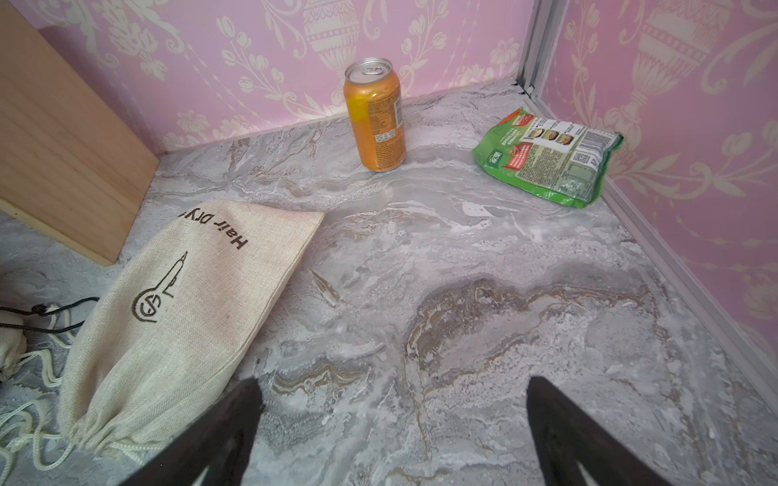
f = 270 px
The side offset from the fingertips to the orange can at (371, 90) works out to 2 cm to the left.
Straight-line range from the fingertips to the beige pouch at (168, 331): 19 cm.
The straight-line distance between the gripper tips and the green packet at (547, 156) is 33 cm.
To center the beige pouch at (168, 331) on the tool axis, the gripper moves 16 cm to the left and 6 cm down.
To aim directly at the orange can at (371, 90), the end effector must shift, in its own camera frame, up.
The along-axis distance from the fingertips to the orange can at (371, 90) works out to 26 cm.
